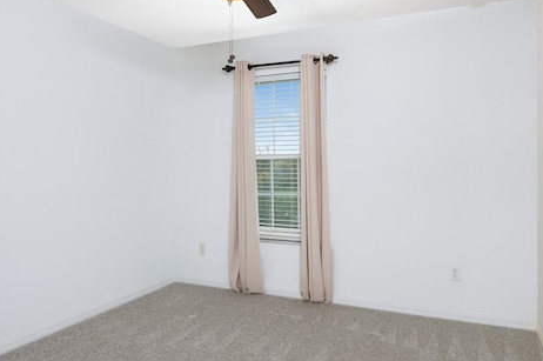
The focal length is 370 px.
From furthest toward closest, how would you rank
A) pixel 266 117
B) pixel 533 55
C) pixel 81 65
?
pixel 266 117
pixel 81 65
pixel 533 55

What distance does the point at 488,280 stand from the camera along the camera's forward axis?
280cm

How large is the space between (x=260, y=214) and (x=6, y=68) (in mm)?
2314

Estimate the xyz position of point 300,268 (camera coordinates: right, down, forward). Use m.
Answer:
(0.28, 0.82, 3.49)

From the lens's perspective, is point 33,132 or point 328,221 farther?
point 328,221

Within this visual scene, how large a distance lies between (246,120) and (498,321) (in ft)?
8.93

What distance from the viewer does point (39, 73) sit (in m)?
2.81

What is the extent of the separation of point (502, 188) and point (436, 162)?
51cm

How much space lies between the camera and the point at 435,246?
2973 mm

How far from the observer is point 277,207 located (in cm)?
370

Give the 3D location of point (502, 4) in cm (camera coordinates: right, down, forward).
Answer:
(176, -134, 268)

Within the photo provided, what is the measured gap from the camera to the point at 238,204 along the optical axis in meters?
3.68

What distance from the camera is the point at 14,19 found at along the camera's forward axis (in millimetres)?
2658

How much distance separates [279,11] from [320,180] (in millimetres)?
1448

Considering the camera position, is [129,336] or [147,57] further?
[147,57]

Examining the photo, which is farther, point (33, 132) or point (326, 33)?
point (326, 33)

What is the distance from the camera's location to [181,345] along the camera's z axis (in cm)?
265

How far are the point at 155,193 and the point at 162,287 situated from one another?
3.19 feet

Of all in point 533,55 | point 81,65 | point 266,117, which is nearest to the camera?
point 533,55

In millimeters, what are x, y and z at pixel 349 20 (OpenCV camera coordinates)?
(662, -1346, 3056)

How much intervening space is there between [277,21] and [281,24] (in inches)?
2.9

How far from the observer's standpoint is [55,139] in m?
2.94

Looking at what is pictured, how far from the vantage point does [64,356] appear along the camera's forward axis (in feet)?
8.36
